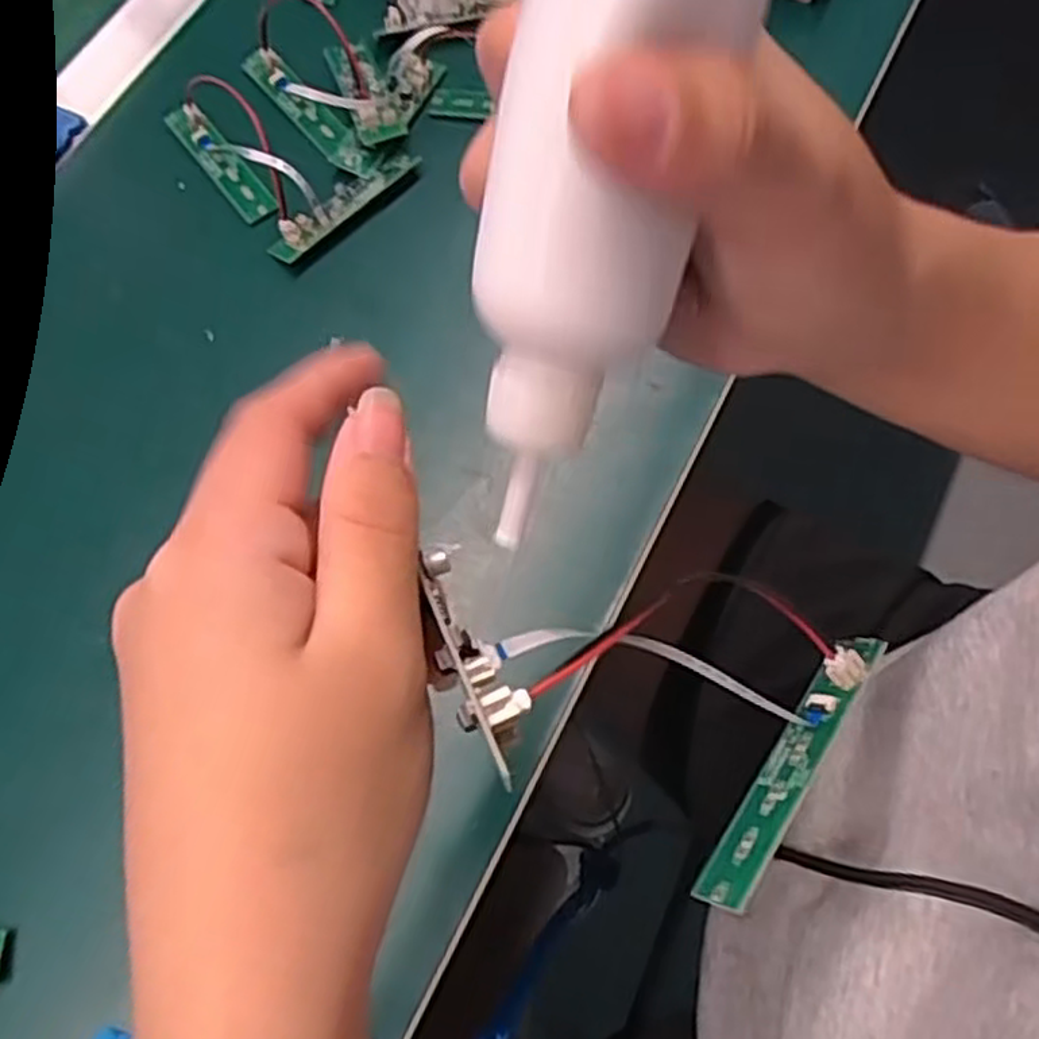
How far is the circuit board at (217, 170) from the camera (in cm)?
45.0
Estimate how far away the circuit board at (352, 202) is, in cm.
43.6
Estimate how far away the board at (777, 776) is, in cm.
24.0
